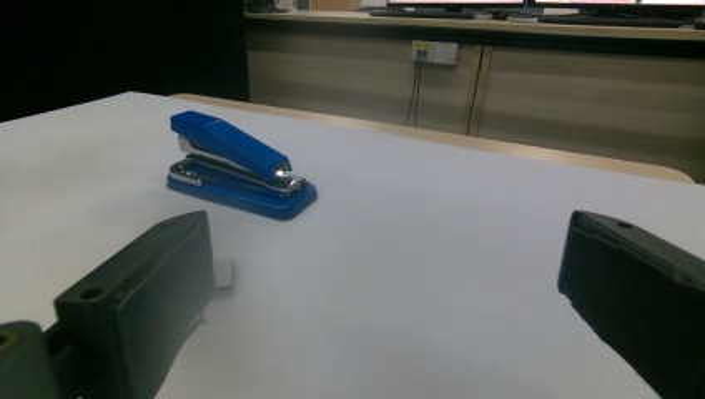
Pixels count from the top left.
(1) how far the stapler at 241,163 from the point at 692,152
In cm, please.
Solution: 158.6
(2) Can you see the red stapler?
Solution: No.
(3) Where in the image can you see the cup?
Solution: Not visible.
